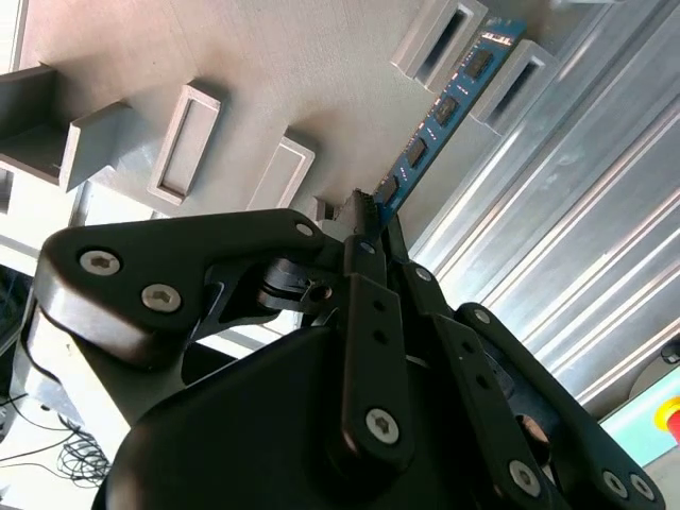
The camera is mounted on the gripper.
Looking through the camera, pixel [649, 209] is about 23.0 cm away.
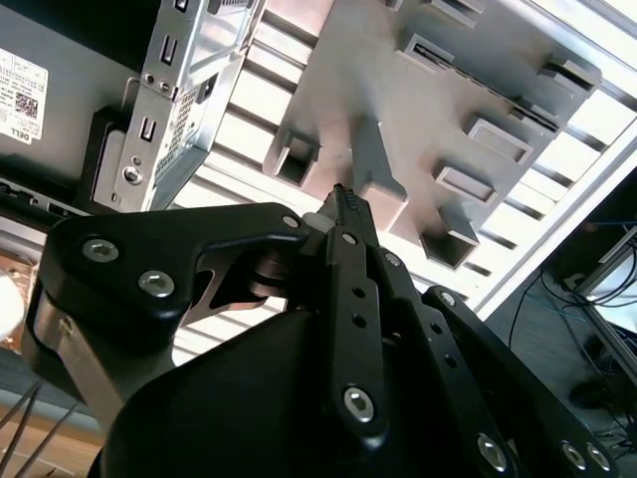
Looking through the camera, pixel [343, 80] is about 32.3 cm away.
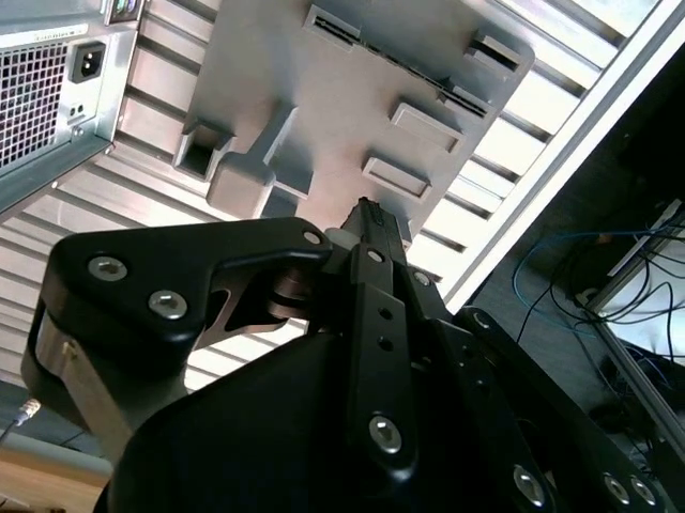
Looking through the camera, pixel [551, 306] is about 144.2 cm away.
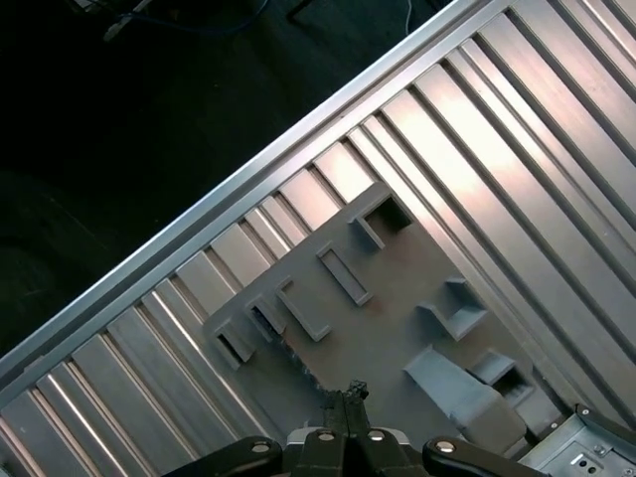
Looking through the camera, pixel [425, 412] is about 34.3 cm away.
